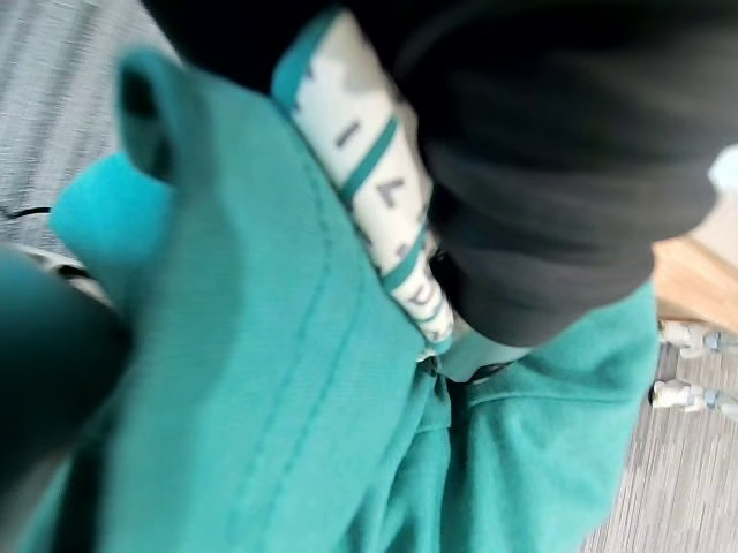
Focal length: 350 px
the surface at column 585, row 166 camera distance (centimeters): 6.1
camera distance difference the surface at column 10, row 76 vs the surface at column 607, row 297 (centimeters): 38.6
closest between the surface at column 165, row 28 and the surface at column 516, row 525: surface at column 165, row 28
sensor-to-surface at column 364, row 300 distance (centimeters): 6.8
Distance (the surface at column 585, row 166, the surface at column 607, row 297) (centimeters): 3.6
